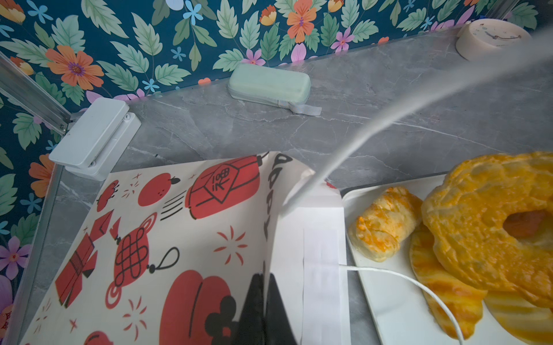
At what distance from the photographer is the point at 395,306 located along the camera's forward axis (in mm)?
248

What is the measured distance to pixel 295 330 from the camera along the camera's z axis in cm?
17.4

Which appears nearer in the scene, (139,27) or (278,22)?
(139,27)

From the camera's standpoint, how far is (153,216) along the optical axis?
0.188 m

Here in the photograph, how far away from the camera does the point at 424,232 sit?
0.863 ft

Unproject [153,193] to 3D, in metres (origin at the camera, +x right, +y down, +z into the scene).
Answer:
(-0.124, 0.019, 0.214)

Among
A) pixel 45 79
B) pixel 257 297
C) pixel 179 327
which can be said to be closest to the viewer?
pixel 257 297

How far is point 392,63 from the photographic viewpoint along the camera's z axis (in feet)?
1.547

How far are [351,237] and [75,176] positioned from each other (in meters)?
0.492

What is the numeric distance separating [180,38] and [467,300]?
0.603 meters

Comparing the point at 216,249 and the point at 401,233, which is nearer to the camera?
the point at 216,249

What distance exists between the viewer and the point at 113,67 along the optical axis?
0.415 m

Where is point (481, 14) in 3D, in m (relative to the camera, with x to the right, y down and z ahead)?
(0.622, -0.432, 0.557)

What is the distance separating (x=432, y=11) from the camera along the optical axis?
510 mm

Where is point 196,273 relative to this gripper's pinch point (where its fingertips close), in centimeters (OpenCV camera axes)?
(-4.6, 1.2, 3.9)

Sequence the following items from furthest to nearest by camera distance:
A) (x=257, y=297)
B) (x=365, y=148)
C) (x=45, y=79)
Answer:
(x=45, y=79) → (x=365, y=148) → (x=257, y=297)

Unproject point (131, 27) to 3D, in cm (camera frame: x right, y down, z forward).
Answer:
(-25.8, -26.7, 37.2)

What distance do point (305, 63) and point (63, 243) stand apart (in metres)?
0.587

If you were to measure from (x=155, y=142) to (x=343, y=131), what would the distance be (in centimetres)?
37.6

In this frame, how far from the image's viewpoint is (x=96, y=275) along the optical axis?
7.20 inches

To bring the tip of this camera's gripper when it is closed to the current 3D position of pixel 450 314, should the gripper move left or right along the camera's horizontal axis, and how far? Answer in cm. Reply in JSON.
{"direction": "right", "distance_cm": 21.2}

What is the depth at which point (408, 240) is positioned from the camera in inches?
11.14

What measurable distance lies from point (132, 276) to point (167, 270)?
4.0cm

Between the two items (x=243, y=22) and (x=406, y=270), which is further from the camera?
(x=243, y=22)

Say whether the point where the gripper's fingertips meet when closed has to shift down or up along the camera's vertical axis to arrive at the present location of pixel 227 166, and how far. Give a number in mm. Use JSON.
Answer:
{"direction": "up", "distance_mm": 58}

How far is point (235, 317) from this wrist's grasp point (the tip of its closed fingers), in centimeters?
3.2

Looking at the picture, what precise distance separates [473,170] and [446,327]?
0.173 meters
